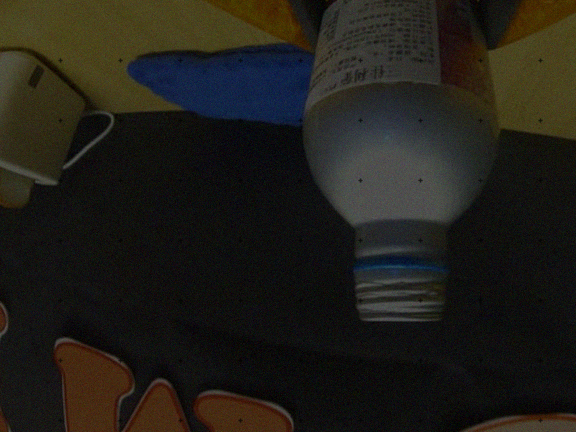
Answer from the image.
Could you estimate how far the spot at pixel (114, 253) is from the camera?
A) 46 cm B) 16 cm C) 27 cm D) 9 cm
A

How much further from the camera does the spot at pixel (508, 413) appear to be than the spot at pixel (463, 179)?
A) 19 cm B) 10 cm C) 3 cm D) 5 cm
A

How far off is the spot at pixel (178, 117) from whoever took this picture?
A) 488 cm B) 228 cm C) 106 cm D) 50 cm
D

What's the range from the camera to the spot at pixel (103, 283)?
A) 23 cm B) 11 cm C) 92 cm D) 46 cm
D

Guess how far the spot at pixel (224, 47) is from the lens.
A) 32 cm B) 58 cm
A

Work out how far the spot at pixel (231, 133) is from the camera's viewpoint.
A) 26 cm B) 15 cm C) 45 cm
C

